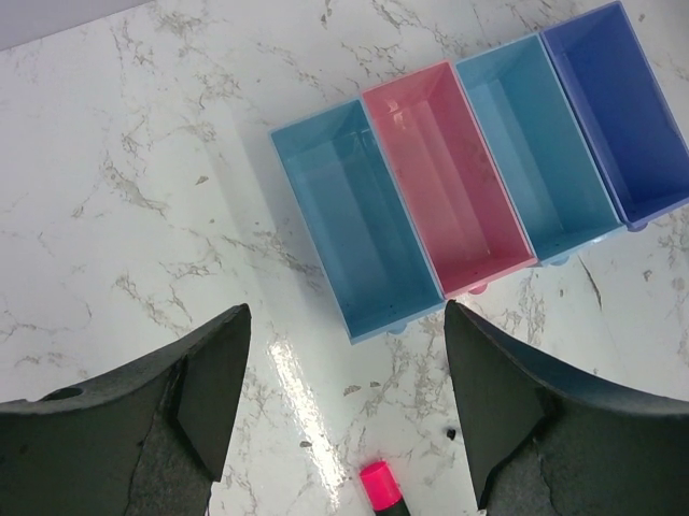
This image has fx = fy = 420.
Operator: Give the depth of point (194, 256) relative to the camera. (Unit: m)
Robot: about 0.371 m
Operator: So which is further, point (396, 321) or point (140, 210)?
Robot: point (140, 210)
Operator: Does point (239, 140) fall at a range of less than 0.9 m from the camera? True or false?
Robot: true
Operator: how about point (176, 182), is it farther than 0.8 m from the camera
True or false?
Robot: false
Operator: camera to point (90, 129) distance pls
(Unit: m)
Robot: about 0.372 m
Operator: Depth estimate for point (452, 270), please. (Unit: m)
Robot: about 0.380 m
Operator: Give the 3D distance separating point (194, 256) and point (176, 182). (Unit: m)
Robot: about 0.068 m
